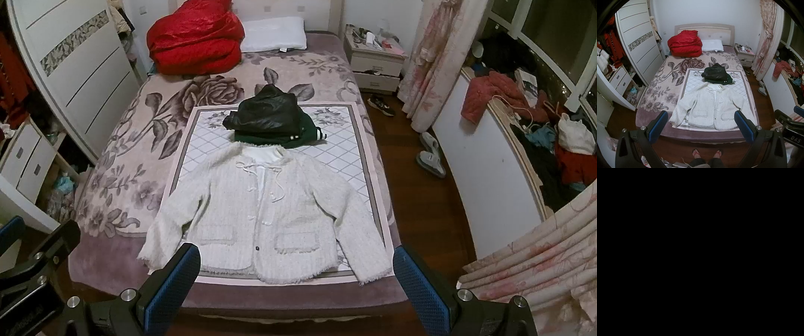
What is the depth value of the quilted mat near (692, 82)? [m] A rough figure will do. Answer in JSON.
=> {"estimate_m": 1.0}
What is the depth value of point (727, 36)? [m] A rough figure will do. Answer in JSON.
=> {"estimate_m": 1.5}
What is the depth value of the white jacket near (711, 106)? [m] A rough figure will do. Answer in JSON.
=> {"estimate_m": 0.8}
